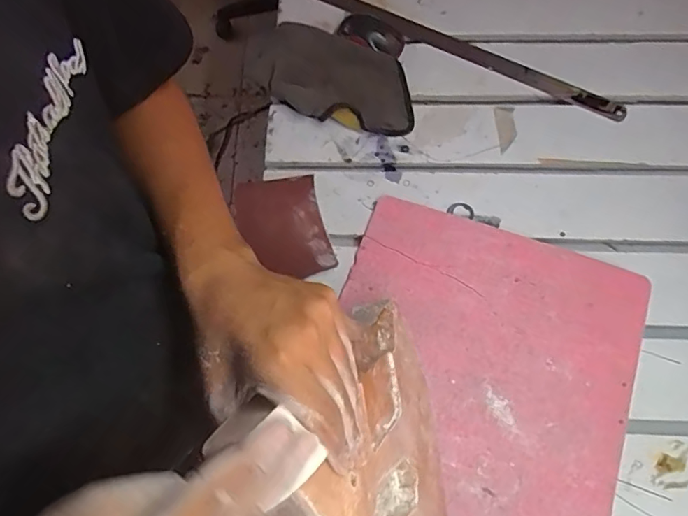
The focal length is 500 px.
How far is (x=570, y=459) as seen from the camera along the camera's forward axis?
1.695 ft

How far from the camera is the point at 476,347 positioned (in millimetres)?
562

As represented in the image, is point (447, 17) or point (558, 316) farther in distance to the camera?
point (447, 17)

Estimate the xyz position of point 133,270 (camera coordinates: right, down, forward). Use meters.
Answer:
(-0.136, 0.008, 0.321)

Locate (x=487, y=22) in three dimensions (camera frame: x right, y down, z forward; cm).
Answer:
(20.6, -33.8, 71.3)

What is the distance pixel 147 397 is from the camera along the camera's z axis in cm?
32.9

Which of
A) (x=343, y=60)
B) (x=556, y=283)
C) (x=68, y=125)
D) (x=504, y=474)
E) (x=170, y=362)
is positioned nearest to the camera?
(x=68, y=125)

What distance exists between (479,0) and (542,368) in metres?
0.53

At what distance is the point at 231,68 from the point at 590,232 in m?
1.40

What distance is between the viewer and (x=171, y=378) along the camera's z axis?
34.8 centimetres

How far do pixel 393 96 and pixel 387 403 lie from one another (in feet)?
1.36

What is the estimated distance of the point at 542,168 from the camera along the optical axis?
641mm

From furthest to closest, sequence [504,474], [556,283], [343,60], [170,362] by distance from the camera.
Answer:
[343,60], [556,283], [504,474], [170,362]

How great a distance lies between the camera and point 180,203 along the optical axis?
35.5cm

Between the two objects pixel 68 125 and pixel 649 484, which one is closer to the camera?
pixel 68 125

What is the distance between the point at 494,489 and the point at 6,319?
46.9cm

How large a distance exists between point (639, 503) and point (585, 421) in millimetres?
94

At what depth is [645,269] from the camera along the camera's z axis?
0.59 m

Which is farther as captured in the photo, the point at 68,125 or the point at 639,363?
the point at 639,363

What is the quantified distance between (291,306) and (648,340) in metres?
0.47

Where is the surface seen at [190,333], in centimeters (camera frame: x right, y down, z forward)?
(-11.4, 5.6, 37.0)

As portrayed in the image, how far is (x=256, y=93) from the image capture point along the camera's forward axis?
5.394 ft

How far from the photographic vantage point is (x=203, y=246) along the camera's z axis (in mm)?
335
